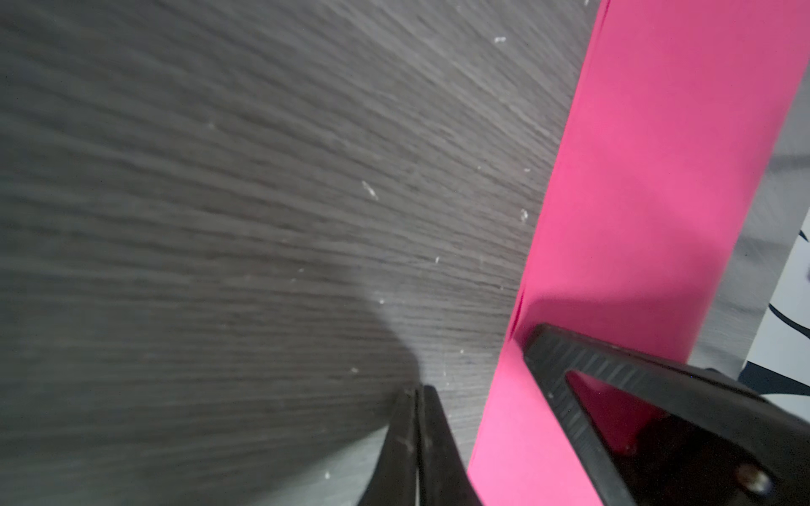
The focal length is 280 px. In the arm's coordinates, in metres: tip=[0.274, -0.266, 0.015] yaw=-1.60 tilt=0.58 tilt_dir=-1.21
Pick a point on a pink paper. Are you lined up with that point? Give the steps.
Pink paper: at (693, 69)
Spot straight below the gripper: (410, 402)
Offset right in the image ≈ 0.126 m
Offset up in the image ≈ 0.108 m
Image right, in the arm's axes = (cos(yaw), sin(yaw)) = (cos(-1.60), sin(-1.60)) = (-0.029, -1.000)
Image up, in the arm's axes = (-sin(yaw), cos(yaw)) = (1.000, -0.029)
Move = offset right × image right + offset up × image up = 0.126 × (-0.029, -1.000) + 0.108 × (1.000, -0.029) = (0.104, -0.129) m
New position = tip + move = (0.274, -0.266) + (0.104, -0.129) = (0.378, -0.395) m
Length of the move = √(0.104² + (-0.129)²) = 0.166 m
Lined up (within 0.02 m)? 0.166 ≥ 0.02, so no
